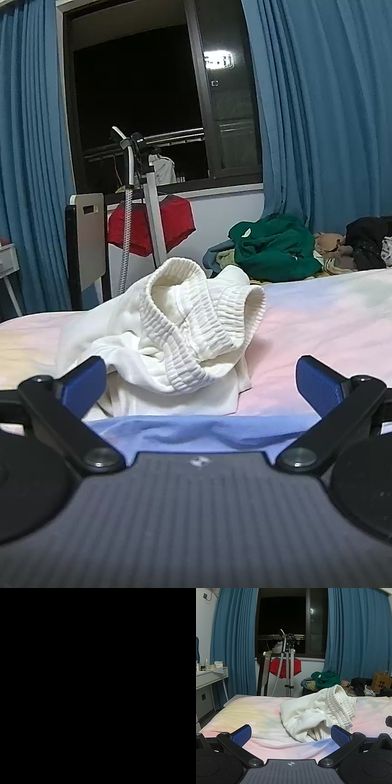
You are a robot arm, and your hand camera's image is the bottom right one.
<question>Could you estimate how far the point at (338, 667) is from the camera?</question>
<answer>Approximately 191 centimeters.</answer>
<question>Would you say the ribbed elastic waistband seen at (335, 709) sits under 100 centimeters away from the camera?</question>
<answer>yes</answer>
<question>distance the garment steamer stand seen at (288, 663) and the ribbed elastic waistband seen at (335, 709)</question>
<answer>About 116 centimeters apart.</answer>
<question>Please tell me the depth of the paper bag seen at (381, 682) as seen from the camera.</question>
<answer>Roughly 168 centimeters.</answer>
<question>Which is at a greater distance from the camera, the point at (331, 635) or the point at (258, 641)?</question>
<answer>That's the point at (258, 641).</answer>
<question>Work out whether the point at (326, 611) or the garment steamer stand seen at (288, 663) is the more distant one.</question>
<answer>The point at (326, 611) is further.</answer>
